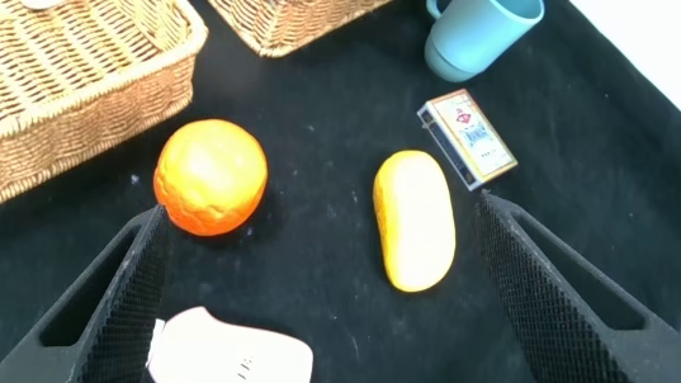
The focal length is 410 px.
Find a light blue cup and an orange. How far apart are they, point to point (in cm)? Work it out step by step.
Light blue cup: pixel (478, 27), depth ≈ 39.2 cm
Orange: pixel (211, 175), depth ≈ 24.3 cm
Gap in the image plane ≈ 28.1 cm
Depth gap = 39.2 − 24.3 = 14.9 cm
Distance = √(gap in the image plane² + depth gap²) = √(28.1² + 14.9²) = 31.8 cm
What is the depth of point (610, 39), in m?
0.63
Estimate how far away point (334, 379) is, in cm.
28.6
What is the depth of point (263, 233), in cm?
31.2
